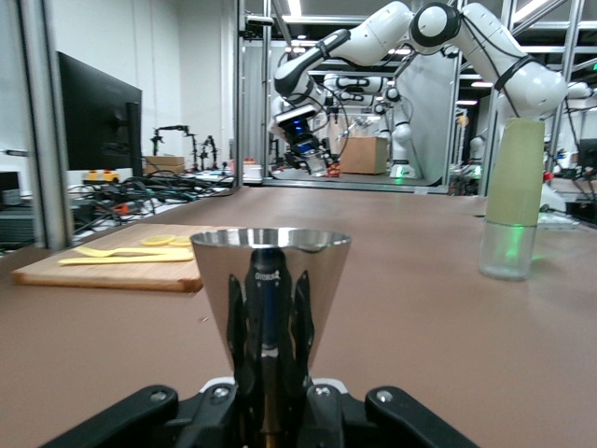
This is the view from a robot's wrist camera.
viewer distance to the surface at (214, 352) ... 13 inches
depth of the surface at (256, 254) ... 4 inches
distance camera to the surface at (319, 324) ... 4 inches
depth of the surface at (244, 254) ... 4 inches
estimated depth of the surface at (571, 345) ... 14 inches
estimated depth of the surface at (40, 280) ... 18 inches
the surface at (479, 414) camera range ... 10 inches
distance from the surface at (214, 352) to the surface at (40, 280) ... 11 inches
